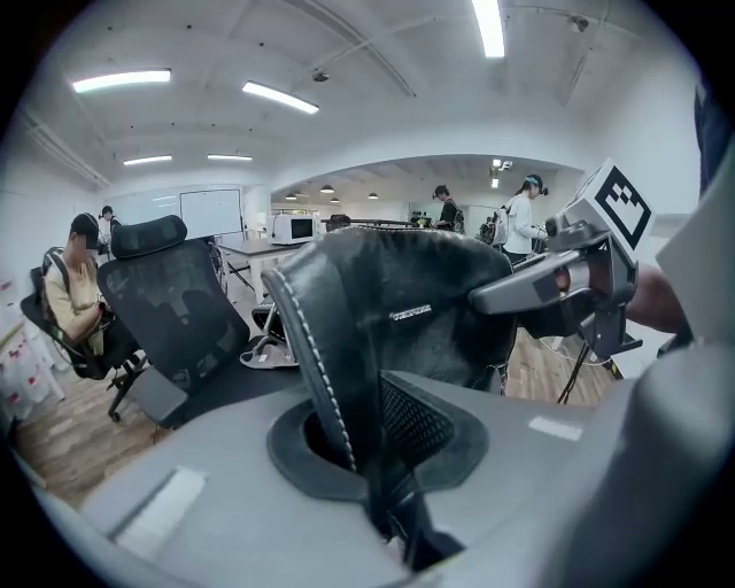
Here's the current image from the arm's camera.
Estimate depth: pixel [524, 286]. [centimeters] Leave out the unit.
Answer:
10.6
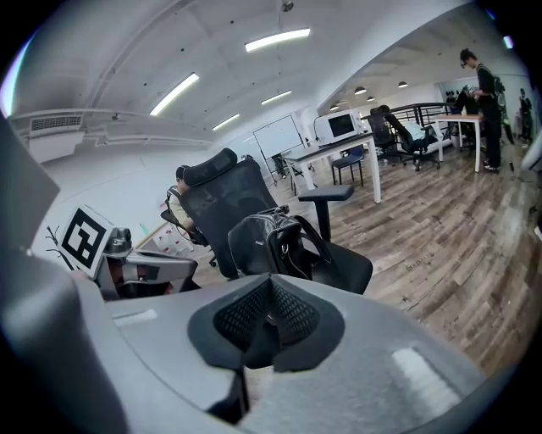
Estimate depth: pixel [217, 112]. [centimeters] Leave out the unit.
Answer:
385.2
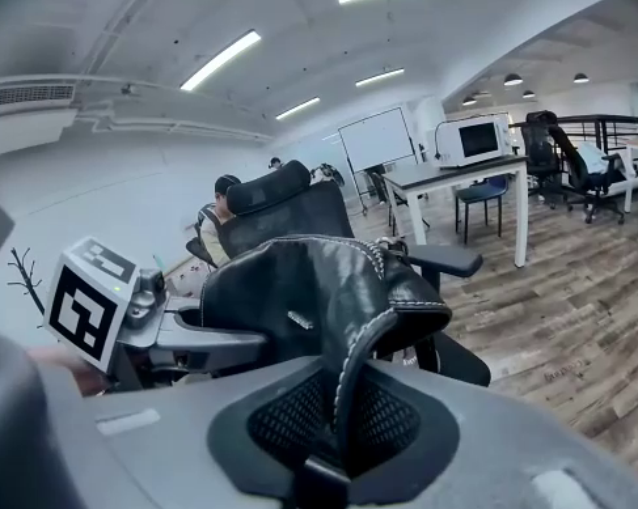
Estimate depth: pixel [425, 98]. [centimeters] Leave out the unit.
Answer:
397.6
